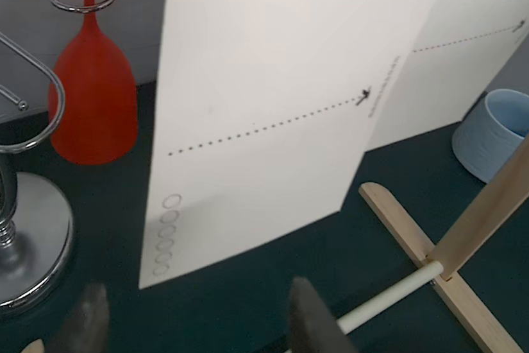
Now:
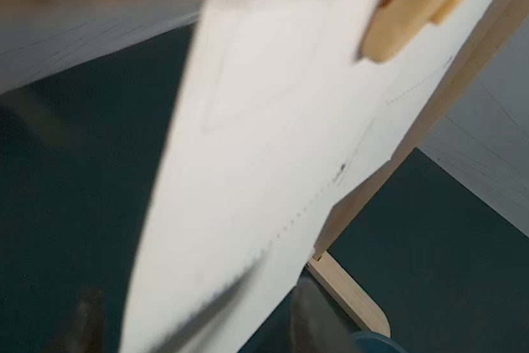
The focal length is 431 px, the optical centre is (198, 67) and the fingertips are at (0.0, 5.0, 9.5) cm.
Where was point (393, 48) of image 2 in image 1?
out of view
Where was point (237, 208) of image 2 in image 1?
[233, 76]
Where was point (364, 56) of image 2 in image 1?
out of view
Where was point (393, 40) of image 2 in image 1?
out of view
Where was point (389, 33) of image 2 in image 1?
out of view
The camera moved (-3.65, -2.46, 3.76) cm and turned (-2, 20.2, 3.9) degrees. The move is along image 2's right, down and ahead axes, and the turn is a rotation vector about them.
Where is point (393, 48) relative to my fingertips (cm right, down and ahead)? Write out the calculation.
Match in image 1: out of view, so can't triangulate
Depth by eye ≈ 7.8 cm
Right of the camera = (x − centre x) × depth / focal length = (393 − 198) × 7.8 / 431 = 3.5 cm
Down from the camera = (y − centre y) × depth / focal length = (48 − 67) × 7.8 / 431 = -0.3 cm
Offset = (right, down, depth) − fingertips = (3.5, -0.3, 7.8) − (0.0, 5.0, 9.5) = (3.5, -5.3, -1.7) cm
Would the fingertips close on that exact spot? no
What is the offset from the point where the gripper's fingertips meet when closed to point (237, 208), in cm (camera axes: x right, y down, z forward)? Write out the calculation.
Match in image 1: (233, 76)
Lens distortion: small
With the camera's turn undone = (233, 76) rotated by (2, -20.2, -3.9) degrees = (78, 64)
Shift in x = 78 − 237 = -159 px
Pixels from centre = 78 − 198 = -120 px
Depth = (focal length × move right − pixels from centre × move ahead) / shift = (431 × (-3.65) − (-120) × 3.76) / (-159) = (-1573.15 − (-451.2)) / (-159) = -1121.95 / (-159) = 7.1 cm
Right of the camera = (x − centre x) × depth / focal length = (237 − 198) × 7.1 / 431 = 0.6 cm
Down from the camera = (y − centre y) × depth / focal length = (208 − 67) × 7.1 / 431 = 2.3 cm
Offset = (right, down, depth) − fingertips = (0.6, 2.3, 7.1) − (0.0, 5.0, 9.5) = (0.6, -2.7, -2.4) cm
Would the fingertips close on that exact spot? no
